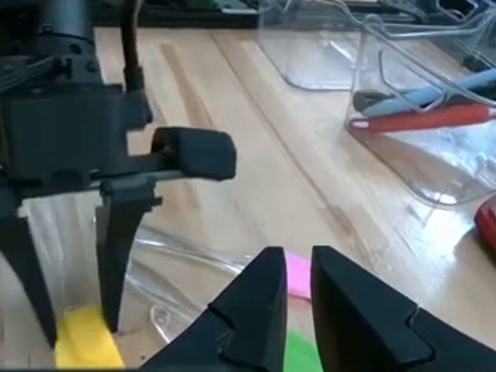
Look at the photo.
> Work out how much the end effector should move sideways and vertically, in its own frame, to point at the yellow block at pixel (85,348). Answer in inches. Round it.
4 inches left, 4 inches down
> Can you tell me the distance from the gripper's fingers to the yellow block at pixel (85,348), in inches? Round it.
Approximately 8 inches
